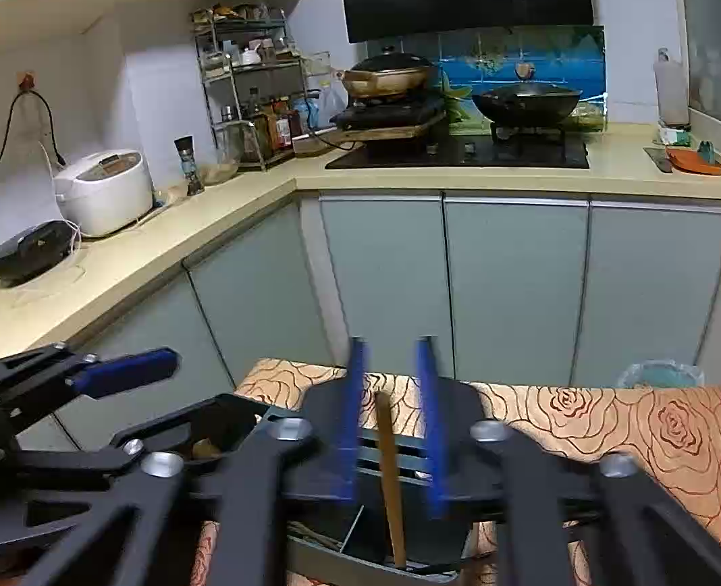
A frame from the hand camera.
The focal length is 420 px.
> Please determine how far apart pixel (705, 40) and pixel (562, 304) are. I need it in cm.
91
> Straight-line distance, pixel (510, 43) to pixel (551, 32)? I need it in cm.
15
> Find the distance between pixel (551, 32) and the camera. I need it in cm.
108
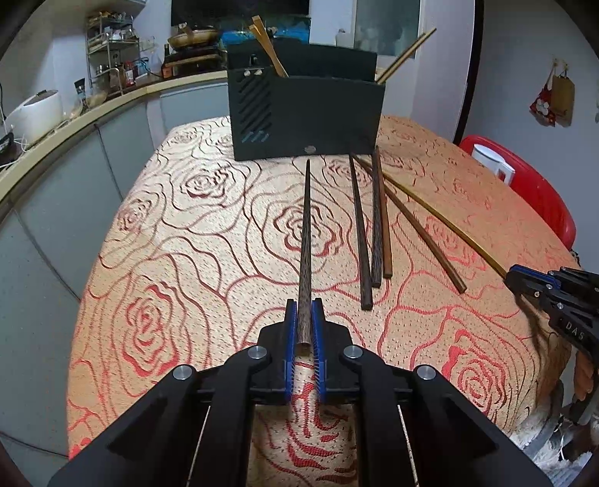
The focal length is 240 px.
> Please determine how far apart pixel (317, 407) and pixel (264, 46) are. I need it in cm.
32
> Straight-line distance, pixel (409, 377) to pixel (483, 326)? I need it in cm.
13
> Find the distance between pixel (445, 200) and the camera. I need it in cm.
26
